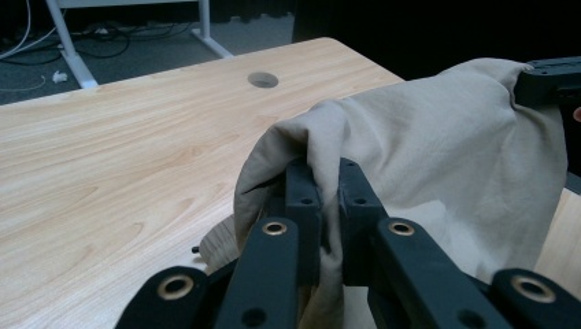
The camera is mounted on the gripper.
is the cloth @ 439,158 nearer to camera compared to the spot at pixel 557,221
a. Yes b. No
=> a
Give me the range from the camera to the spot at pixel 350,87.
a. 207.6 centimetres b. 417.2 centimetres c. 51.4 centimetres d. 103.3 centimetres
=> c
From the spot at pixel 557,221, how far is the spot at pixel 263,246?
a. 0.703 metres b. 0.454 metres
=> b
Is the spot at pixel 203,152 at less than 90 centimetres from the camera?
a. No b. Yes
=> b
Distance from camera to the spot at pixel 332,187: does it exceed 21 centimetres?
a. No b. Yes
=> a
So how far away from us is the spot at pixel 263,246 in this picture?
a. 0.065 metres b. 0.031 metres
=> a
